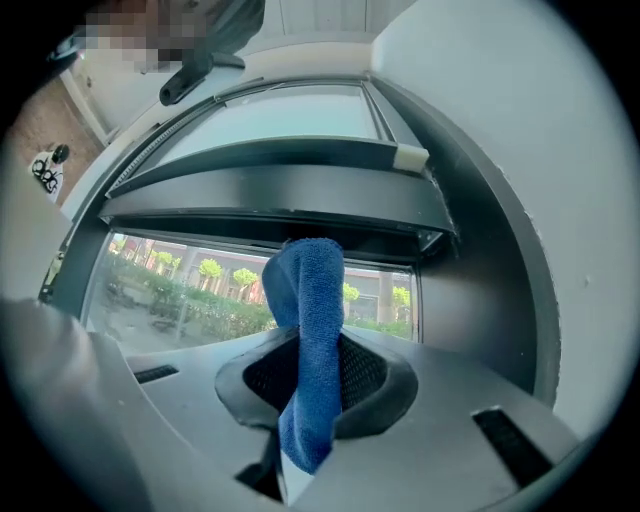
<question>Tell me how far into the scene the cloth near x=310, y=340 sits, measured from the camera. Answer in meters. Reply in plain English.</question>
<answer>The cloth near x=310, y=340 has a depth from the camera of 0.082 m.</answer>
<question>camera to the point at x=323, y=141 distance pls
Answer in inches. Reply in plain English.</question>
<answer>The point at x=323, y=141 is at a depth of 5.3 in.</answer>
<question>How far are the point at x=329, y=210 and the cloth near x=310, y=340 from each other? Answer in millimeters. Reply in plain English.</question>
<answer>The actual distance between the point at x=329, y=210 and the cloth near x=310, y=340 is close to 96 mm.</answer>
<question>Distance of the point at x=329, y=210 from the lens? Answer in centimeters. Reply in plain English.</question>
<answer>From the viewpoint of this photo, the point at x=329, y=210 is 12.1 cm away.</answer>
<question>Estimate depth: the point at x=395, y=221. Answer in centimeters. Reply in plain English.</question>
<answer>Looking through the camera, the point at x=395, y=221 is about 11.5 cm away.</answer>
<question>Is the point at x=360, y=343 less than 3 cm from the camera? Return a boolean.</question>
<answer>false</answer>
